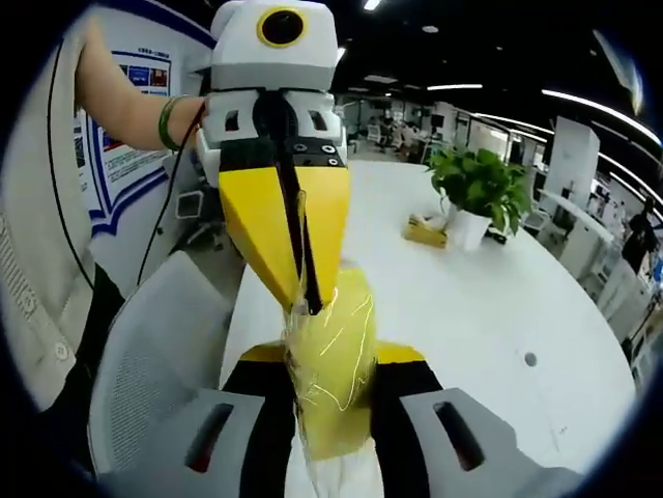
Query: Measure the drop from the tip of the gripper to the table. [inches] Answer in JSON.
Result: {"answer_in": 8.8}
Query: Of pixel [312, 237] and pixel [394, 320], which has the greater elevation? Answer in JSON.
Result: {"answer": "pixel [312, 237]"}
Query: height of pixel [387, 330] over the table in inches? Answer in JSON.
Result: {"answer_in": 0.0}
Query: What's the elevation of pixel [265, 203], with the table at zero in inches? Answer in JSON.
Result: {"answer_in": 12.3}
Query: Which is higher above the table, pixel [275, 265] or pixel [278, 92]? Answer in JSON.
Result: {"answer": "pixel [278, 92]"}
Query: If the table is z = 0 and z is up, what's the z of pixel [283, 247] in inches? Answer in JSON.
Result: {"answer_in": 12.0}
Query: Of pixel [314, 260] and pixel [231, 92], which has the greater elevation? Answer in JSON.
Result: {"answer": "pixel [231, 92]"}
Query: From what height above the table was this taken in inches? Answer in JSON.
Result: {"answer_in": 13.3}
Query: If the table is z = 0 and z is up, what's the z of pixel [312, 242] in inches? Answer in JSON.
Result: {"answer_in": 12.0}
